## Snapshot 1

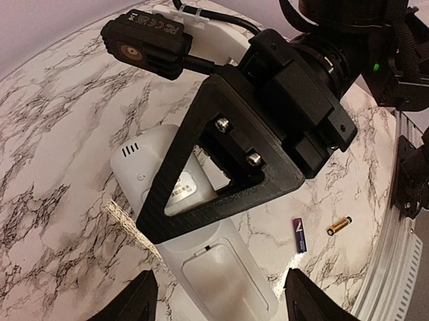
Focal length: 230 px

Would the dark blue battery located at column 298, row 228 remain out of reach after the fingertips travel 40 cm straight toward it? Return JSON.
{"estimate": false}
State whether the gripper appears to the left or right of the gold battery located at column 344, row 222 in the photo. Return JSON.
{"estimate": "left"}
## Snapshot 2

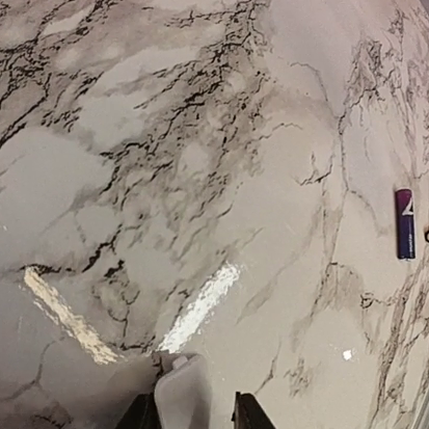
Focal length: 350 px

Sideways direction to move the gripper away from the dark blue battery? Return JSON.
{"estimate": "left"}
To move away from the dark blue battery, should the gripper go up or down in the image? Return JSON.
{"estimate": "down"}
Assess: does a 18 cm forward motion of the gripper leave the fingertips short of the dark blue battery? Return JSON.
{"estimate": false}
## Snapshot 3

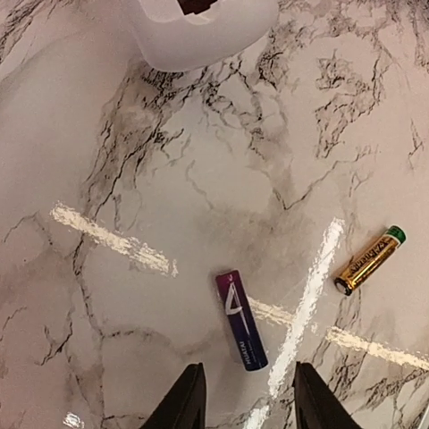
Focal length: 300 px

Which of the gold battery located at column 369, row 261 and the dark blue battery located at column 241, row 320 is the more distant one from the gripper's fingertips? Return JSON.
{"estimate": "gold battery"}
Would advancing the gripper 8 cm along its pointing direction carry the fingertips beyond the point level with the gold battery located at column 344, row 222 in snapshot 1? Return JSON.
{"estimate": false}
